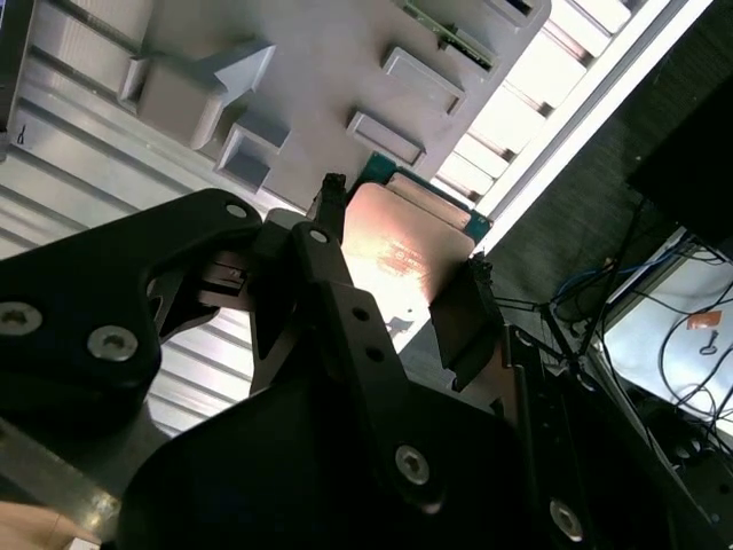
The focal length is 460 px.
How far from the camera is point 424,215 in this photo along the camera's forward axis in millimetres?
137

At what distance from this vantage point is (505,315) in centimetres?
138.0

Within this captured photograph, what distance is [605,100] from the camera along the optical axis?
1.045 feet

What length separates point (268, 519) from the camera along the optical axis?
0.06m

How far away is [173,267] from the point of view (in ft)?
0.28

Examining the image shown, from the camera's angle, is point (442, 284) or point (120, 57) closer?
point (442, 284)

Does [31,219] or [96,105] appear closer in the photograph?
[96,105]

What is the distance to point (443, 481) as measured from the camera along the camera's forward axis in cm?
6.3

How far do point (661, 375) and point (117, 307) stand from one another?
1692mm

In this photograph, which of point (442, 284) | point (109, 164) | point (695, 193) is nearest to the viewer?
point (442, 284)

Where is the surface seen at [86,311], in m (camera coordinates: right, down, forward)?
(-0.040, 0.006, 0.066)

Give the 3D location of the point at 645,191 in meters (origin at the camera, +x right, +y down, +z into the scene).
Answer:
(0.716, -0.207, 1.149)

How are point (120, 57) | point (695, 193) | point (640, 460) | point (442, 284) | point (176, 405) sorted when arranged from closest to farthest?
point (640, 460)
point (442, 284)
point (120, 57)
point (176, 405)
point (695, 193)

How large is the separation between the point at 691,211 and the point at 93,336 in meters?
1.22

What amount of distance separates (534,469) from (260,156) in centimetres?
30.8

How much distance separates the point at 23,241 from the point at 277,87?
0.26m

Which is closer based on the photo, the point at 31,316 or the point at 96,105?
the point at 31,316

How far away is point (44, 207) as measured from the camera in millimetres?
368

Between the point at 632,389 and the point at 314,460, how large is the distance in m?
1.76

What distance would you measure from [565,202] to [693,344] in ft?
1.95

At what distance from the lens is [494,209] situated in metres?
0.37

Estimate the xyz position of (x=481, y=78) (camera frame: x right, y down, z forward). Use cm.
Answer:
(7.9, -13.1, 30.5)

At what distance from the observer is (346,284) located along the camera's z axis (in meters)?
0.10
